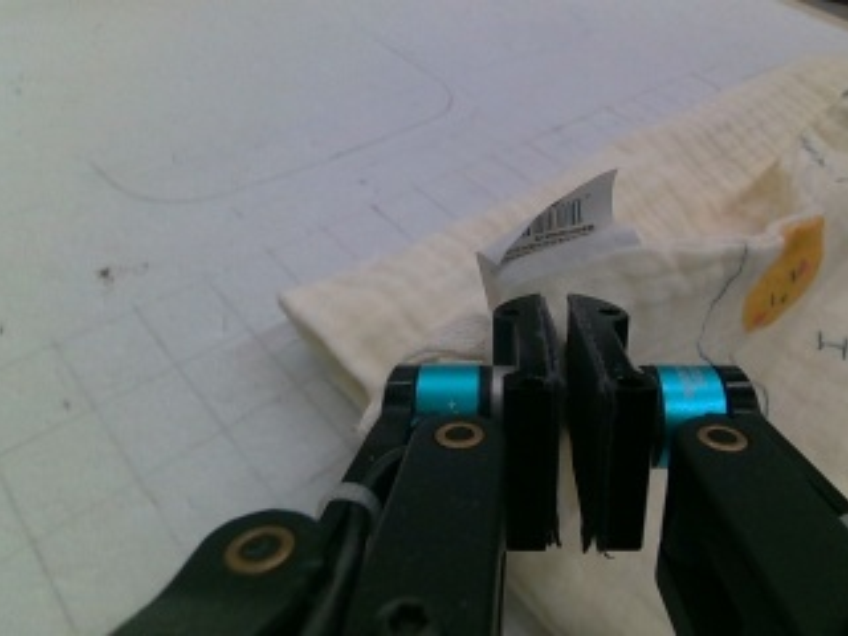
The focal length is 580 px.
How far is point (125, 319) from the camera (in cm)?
15.2
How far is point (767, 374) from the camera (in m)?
0.175
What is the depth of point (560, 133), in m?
0.253
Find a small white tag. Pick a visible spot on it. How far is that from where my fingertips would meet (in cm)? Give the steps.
Where the fingertips would meet: pixel (547, 356), depth: about 11.4 cm
Small white tag: pixel (573, 231), depth: about 13.7 cm
Ahead = object depth - fingertip depth = 13.7 - 11.4 = 2.3 cm
Right of the fingertips: about 0.8 cm
Down from the fingertips: about -2.8 cm
Straight-line distance = sqrt(ahead^2 + right^2 + down^2) = sqrt(2.3^2 + 0.8^2 + (-2.8)^2) = 3.7 cm
